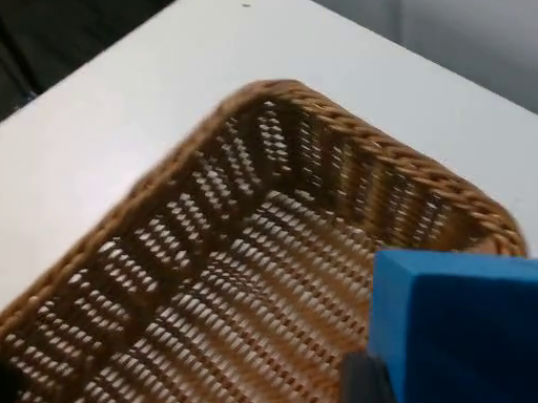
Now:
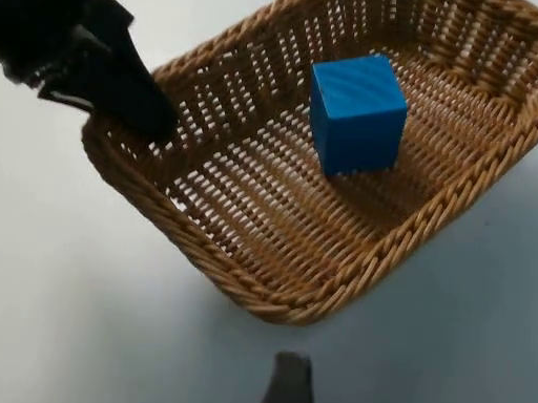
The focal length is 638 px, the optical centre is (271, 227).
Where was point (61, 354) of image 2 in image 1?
out of view
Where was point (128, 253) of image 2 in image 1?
out of view
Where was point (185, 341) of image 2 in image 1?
out of view
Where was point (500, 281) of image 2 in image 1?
out of view
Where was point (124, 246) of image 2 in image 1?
out of view
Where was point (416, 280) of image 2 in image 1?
out of view
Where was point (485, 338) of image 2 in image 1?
out of view
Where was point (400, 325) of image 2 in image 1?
out of view
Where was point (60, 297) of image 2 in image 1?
out of view
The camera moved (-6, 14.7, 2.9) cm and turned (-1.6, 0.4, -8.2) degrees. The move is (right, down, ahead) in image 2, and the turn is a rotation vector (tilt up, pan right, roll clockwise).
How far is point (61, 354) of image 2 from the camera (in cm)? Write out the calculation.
Match in image 1: out of view, so can't triangulate
Depth ~ 41.0 cm
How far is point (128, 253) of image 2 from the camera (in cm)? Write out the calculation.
Match in image 1: out of view, so can't triangulate
Depth ~ 45.0 cm
